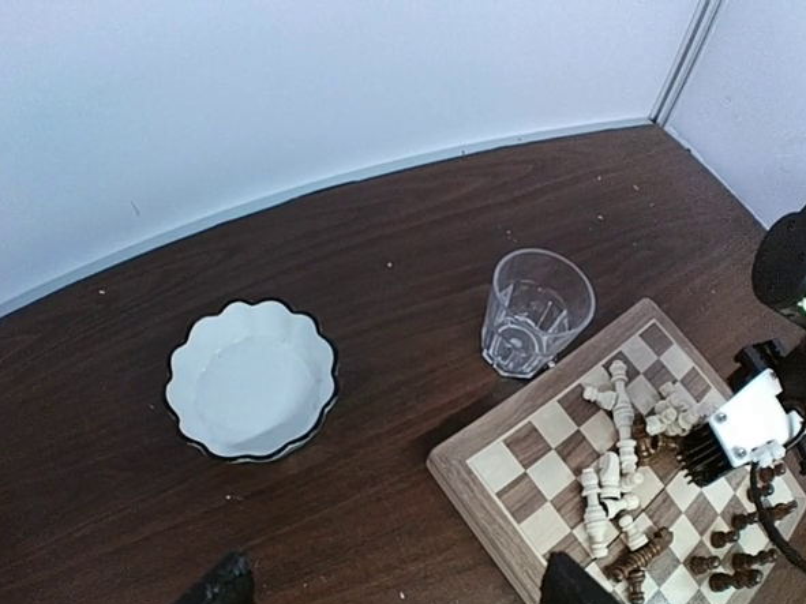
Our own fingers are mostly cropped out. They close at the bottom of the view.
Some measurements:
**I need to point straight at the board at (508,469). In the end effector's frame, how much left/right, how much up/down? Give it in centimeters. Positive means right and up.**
8.2, -13.9

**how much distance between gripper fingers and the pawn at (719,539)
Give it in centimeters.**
35.5

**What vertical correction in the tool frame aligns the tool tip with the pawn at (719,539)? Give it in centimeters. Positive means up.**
-18.6

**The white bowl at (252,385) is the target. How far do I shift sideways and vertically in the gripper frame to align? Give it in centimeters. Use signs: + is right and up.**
-12.3, -10.1

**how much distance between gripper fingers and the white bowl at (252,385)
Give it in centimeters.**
30.4

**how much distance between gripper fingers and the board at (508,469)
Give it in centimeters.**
25.7

